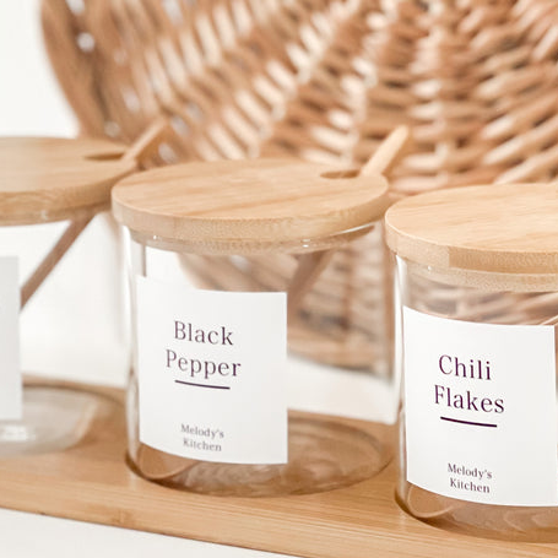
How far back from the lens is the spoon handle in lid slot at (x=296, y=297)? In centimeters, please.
Depth: 58.7 centimeters.
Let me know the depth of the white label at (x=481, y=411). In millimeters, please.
The white label at (x=481, y=411) sits about 516 millimeters away.
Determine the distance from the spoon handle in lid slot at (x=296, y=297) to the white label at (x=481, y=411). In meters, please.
Somewhere around 0.091 meters.
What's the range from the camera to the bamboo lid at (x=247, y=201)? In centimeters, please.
Estimated at 55.4 centimeters.
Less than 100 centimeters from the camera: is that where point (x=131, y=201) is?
yes
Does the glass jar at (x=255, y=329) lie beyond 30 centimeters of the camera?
yes
